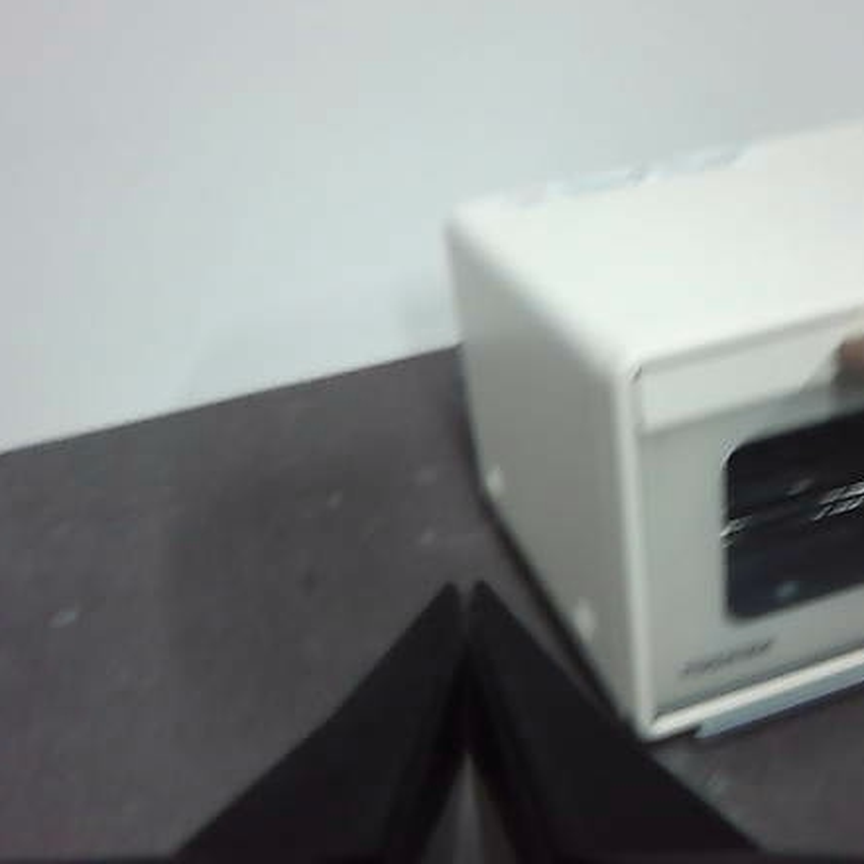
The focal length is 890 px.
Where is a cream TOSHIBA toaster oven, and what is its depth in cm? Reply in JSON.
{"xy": [571, 392], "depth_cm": 32.2}
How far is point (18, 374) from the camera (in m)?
0.69
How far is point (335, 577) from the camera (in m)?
0.53
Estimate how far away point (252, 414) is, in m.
0.73
